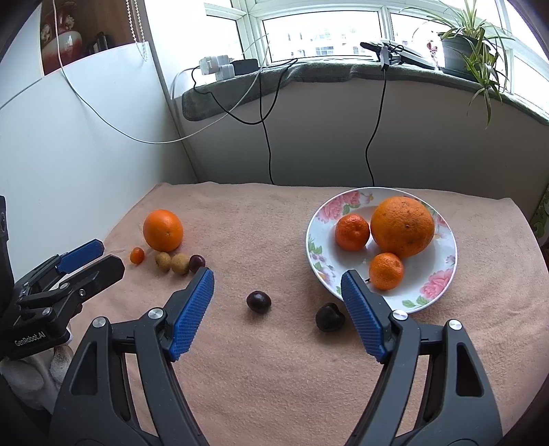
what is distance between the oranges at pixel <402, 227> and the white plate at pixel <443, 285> 0.074 m
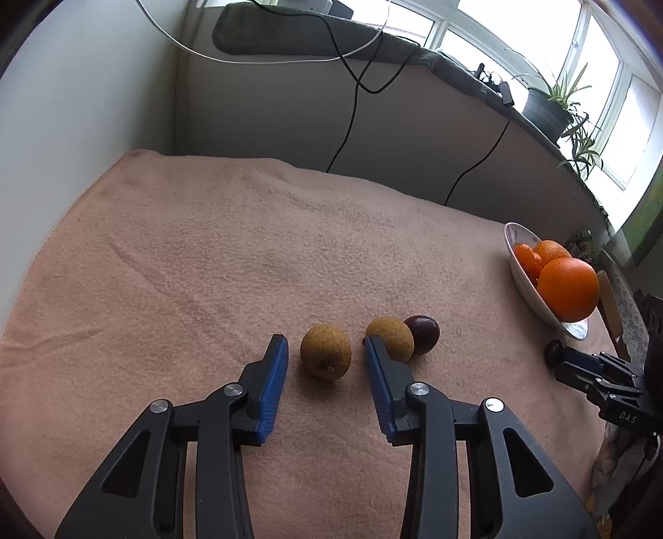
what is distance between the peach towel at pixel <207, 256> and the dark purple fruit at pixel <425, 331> 0.140 m
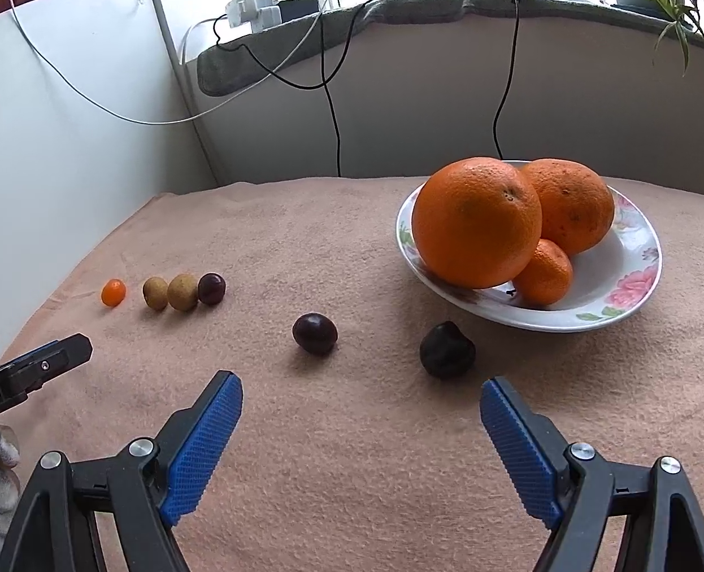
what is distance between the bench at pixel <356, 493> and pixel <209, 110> 0.590 m
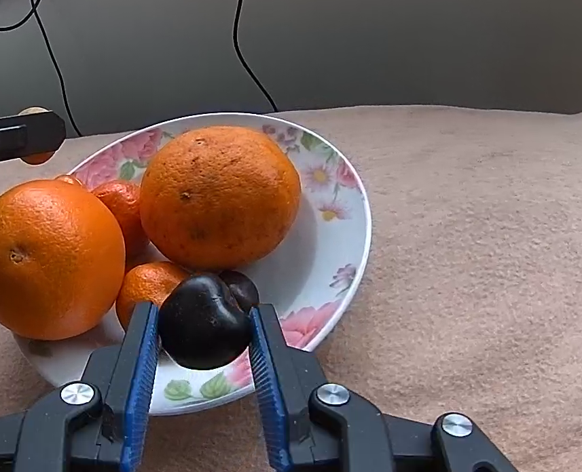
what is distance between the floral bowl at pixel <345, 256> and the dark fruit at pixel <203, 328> 0.079 m
